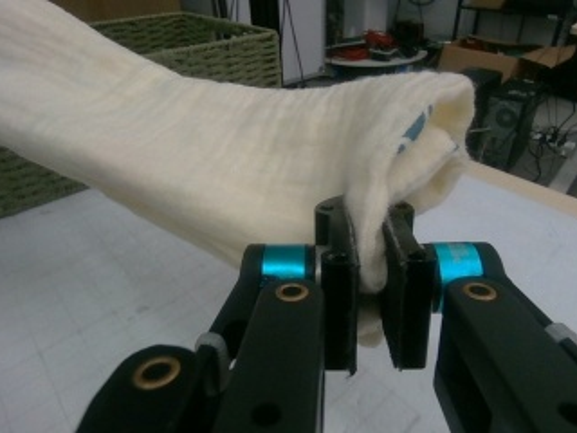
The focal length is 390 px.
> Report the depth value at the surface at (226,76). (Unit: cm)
49 centimeters.
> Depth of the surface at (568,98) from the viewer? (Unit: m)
2.30 meters.
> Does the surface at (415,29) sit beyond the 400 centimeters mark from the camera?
No.
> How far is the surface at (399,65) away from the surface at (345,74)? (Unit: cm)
39 centimeters.
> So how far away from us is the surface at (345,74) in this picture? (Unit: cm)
284 centimeters.
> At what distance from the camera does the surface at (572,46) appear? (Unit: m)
2.20 meters.
